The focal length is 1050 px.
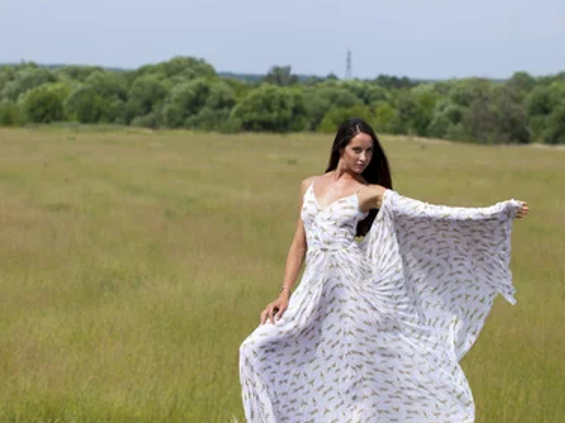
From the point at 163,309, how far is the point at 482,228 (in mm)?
6315

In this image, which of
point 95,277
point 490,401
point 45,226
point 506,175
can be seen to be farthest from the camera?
point 506,175

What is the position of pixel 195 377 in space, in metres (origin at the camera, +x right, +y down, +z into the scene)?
(-0.72, 1.37, 8.66)

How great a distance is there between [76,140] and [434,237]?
4402 cm

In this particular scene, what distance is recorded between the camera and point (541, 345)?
10.4 m

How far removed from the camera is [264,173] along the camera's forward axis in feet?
101

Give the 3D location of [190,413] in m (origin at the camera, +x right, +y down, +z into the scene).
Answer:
(-0.67, 1.47, 7.65)

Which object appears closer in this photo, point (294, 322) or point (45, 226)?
point (294, 322)

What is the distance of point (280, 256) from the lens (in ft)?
51.6

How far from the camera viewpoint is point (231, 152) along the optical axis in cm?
4180

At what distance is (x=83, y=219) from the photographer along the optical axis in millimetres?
18991

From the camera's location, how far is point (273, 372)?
5.26m

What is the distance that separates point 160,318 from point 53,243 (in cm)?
571

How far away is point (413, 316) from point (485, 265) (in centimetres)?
51

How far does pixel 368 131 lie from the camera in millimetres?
5389

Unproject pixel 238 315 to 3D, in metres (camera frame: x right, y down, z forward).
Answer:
(-0.47, 1.11, 11.17)

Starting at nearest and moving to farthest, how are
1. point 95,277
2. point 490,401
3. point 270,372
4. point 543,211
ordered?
point 270,372 < point 490,401 < point 95,277 < point 543,211

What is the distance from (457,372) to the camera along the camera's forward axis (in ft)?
17.7

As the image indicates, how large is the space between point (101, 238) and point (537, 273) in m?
6.76

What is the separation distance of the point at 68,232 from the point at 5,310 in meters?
6.27

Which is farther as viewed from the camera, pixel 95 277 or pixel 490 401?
pixel 95 277

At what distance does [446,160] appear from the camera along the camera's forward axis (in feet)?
129

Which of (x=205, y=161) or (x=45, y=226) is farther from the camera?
(x=205, y=161)
